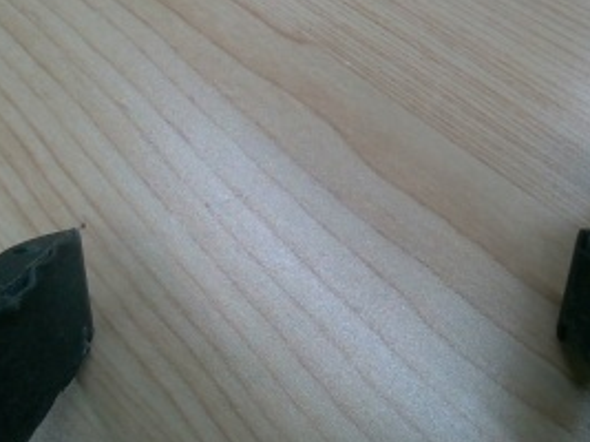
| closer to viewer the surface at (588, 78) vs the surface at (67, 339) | surface at (67, 339) |
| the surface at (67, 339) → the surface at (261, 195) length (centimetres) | 5.0 |
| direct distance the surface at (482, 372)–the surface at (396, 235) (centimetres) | 3.2 |
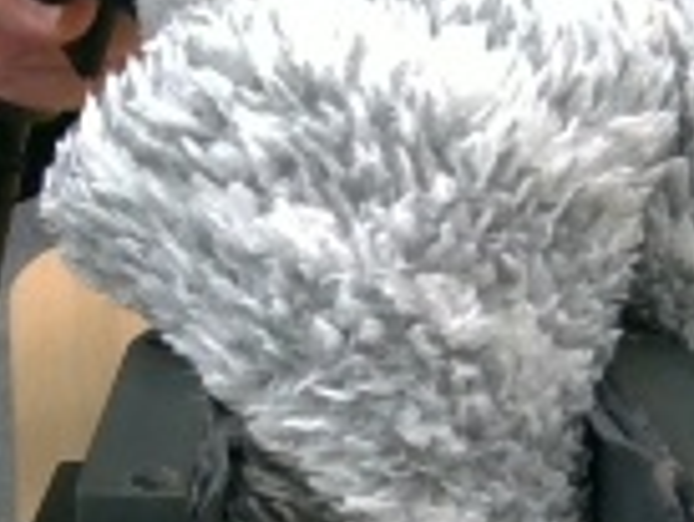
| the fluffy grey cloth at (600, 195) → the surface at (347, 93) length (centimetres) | 2.0 |
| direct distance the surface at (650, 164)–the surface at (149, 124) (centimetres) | 3.8 |
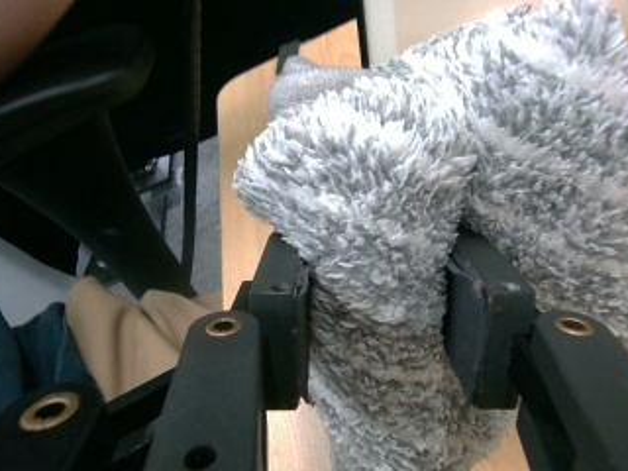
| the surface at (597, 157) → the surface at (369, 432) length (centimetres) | 7.4 |
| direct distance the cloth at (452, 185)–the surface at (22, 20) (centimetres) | 27.9 |
